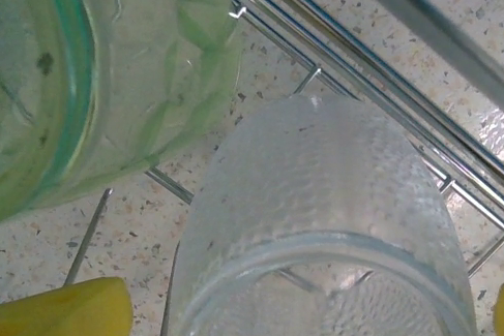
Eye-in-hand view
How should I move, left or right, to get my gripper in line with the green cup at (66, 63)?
Left.
